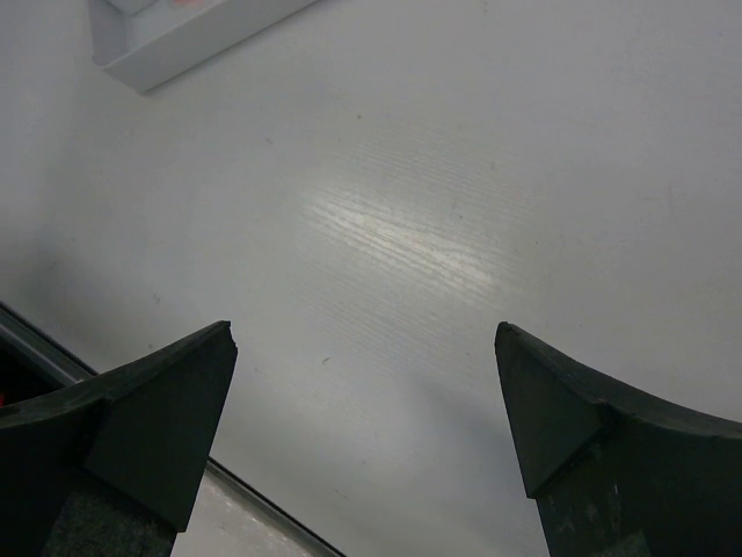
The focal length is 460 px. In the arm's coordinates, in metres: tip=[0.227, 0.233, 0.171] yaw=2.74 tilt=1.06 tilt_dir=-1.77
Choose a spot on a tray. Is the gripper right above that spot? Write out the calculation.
Tray: at (174, 46)
Spot straight below the gripper: (456, 340)
Error right in the picture ≈ -0.217 m
Error up in the picture ≈ 0.236 m
Picture right, in the arm's axes = (cos(yaw), sin(yaw)) = (cos(2.74), sin(2.74)) = (-0.920, 0.391)
Picture up, in the arm's axes = (-sin(yaw), cos(yaw)) = (-0.391, -0.920)
Move = error right · picture right + error up · picture up = -0.217 · (-0.920, 0.391) + 0.236 · (-0.391, -0.920) = (0.107, -0.302) m
Goal = tip + move = (0.227, 0.233) + (0.107, -0.302) = (0.334, -0.069) m
Distance to move = √(0.107² + (-0.302)²) = 0.320 m
Lined up (within 0.02 m)? 0.320 ≥ 0.02, so no
